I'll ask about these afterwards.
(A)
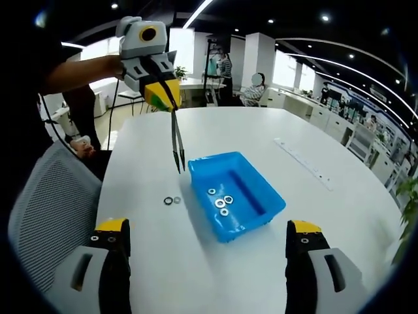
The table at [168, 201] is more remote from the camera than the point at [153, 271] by 11.2 cm.
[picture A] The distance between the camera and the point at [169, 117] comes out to 62.7 cm.
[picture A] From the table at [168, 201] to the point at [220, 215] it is 10.2 cm.
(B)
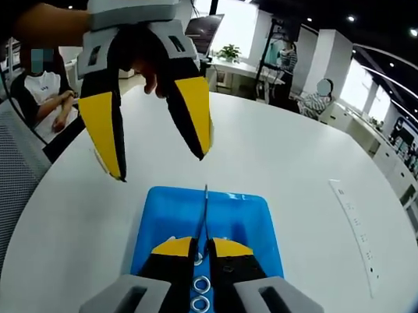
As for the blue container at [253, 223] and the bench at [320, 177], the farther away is the bench.
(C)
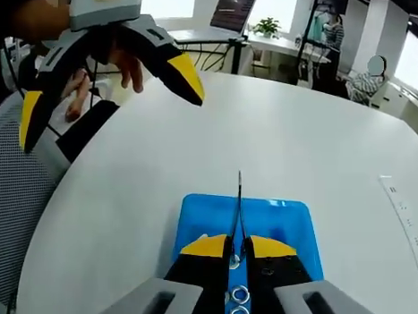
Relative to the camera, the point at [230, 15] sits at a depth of 65.0 cm.
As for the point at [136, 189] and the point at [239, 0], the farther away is the point at [239, 0].
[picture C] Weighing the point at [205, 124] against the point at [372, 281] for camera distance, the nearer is the point at [372, 281].
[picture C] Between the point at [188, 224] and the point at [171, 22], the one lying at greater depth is the point at [171, 22].
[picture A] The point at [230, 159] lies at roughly 31.4 cm from the camera.
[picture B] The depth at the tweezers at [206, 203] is 16.6 cm.
